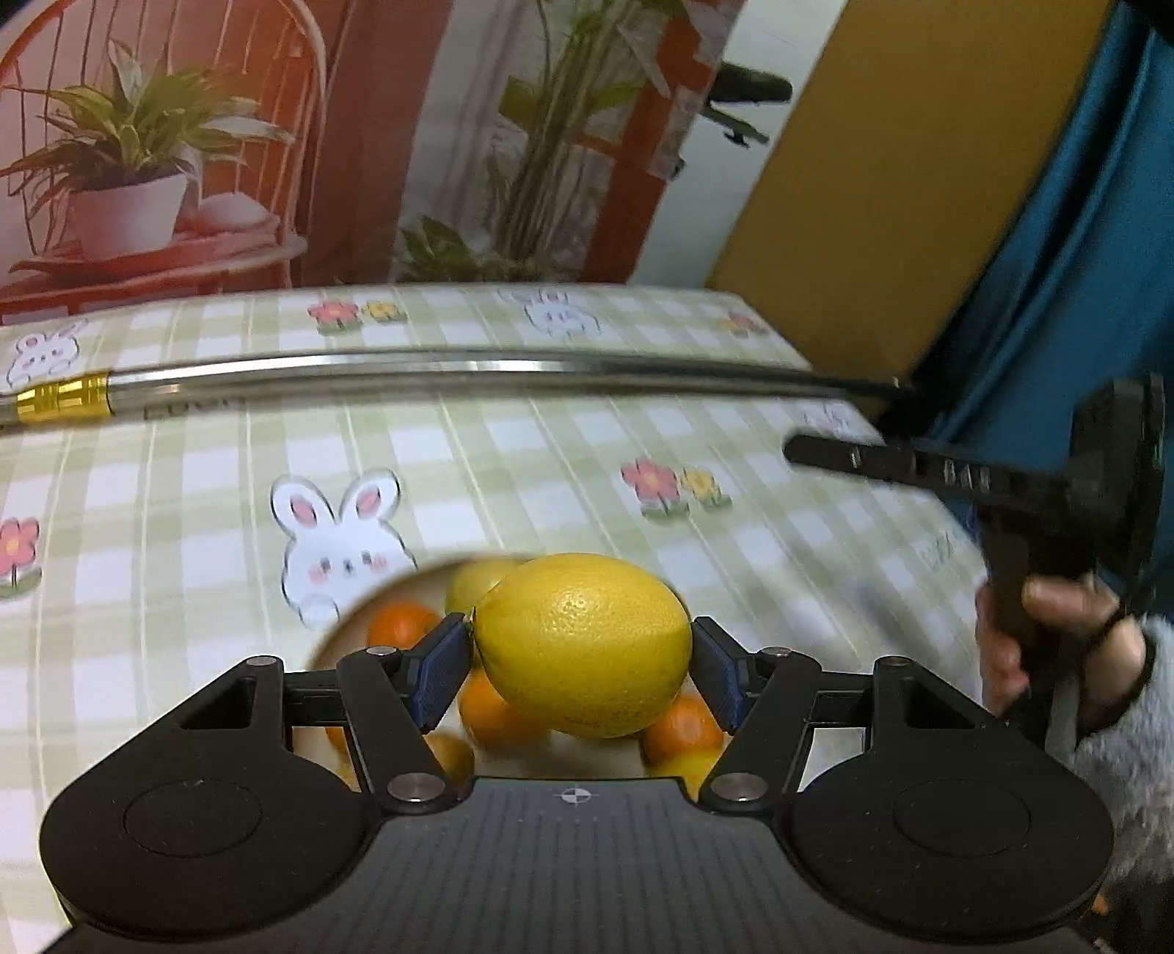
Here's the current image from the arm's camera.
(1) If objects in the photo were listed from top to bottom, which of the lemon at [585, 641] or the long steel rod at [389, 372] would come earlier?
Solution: The long steel rod
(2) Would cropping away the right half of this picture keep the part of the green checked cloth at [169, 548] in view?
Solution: Yes
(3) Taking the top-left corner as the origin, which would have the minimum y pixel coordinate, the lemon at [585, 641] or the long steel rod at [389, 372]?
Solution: The long steel rod
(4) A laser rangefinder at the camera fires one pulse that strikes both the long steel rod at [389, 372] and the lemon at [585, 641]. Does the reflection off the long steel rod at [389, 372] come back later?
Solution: Yes
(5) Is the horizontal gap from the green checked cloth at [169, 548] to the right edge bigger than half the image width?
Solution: Yes
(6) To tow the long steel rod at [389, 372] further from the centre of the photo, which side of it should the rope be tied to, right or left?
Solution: Left
